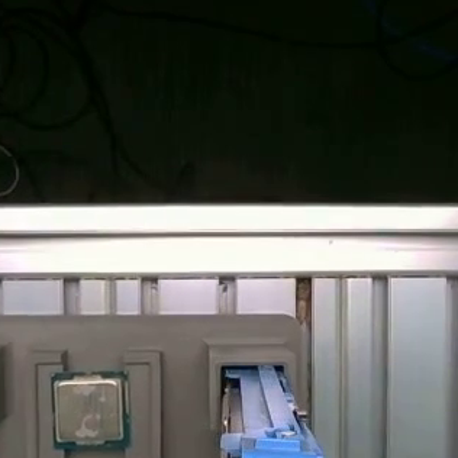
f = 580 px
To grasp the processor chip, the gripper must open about 1.3 inches.
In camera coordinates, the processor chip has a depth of 10.8 inches.
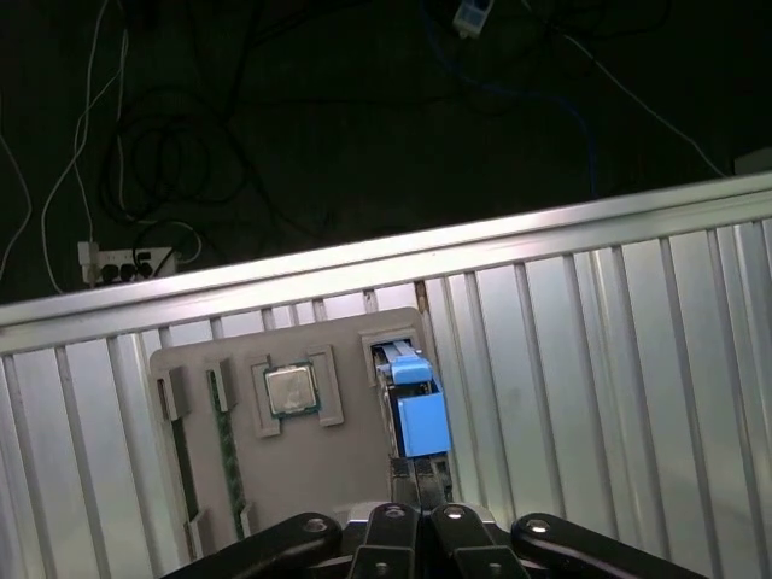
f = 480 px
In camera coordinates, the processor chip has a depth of 13.6 inches.
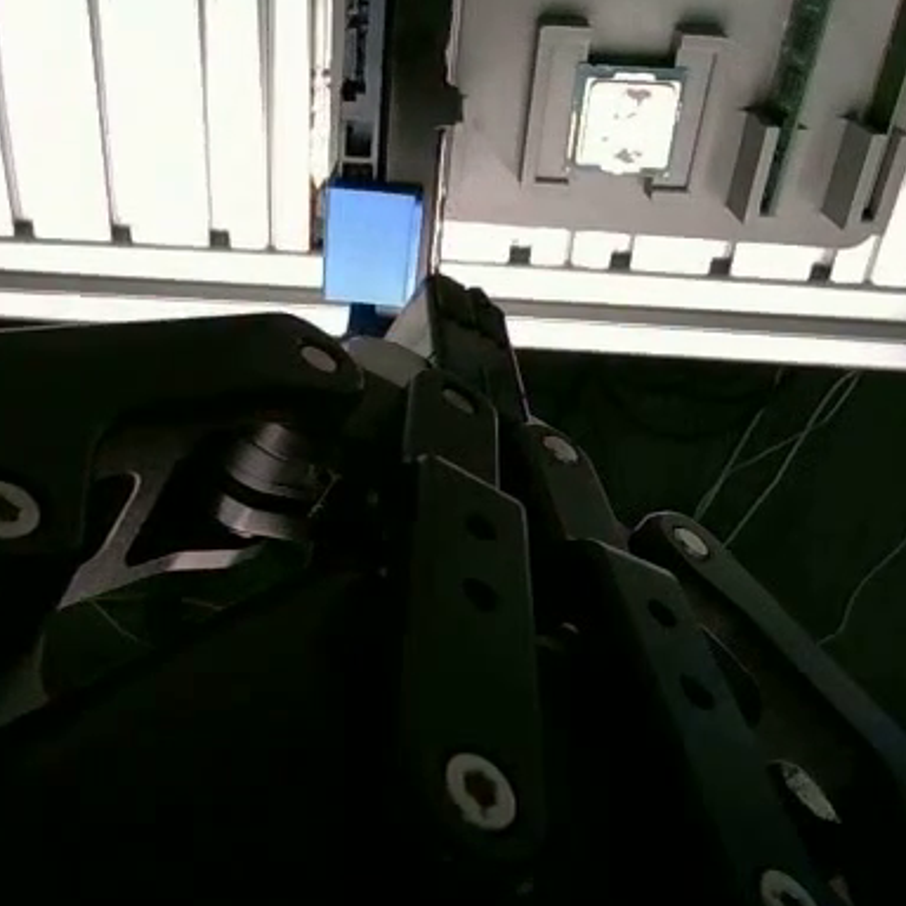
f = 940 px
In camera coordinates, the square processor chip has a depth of 12.6 inches.
